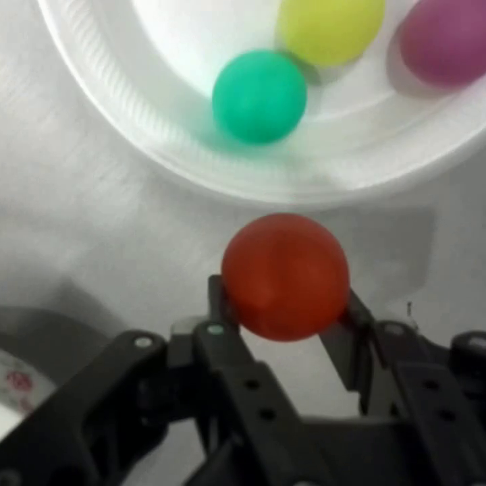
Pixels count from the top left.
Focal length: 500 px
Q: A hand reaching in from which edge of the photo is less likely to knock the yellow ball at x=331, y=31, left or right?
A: left
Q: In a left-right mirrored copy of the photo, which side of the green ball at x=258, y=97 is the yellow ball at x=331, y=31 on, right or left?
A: left
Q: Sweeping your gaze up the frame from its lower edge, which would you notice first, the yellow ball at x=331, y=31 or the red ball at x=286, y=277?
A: the red ball
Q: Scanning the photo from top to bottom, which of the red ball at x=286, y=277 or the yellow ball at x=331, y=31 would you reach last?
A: the red ball
